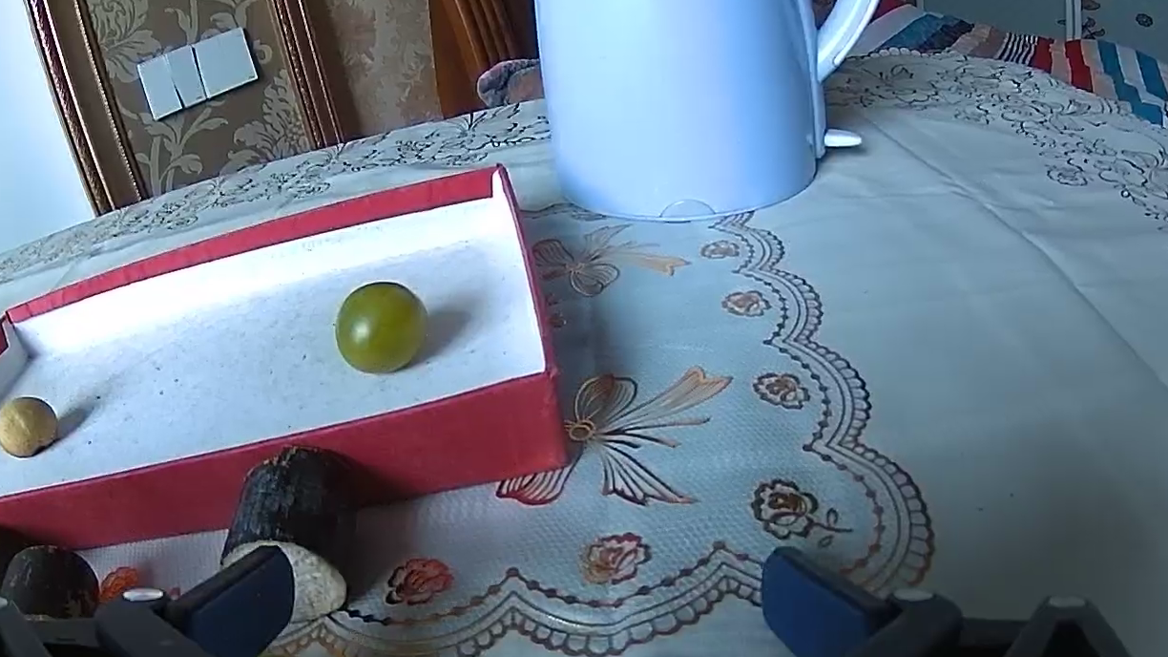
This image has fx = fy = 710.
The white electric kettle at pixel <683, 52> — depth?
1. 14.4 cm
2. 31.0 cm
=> 2. 31.0 cm
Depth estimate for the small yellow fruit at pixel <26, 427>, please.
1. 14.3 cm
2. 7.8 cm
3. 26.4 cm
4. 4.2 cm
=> 3. 26.4 cm
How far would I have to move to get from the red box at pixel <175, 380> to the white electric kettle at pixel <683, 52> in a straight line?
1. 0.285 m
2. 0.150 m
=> 1. 0.285 m
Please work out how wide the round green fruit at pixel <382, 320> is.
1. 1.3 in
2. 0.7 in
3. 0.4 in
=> 1. 1.3 in
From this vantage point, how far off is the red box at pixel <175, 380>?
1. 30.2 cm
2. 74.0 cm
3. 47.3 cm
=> 1. 30.2 cm
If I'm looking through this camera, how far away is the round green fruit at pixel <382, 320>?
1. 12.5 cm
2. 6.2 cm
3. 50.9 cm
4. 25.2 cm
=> 4. 25.2 cm
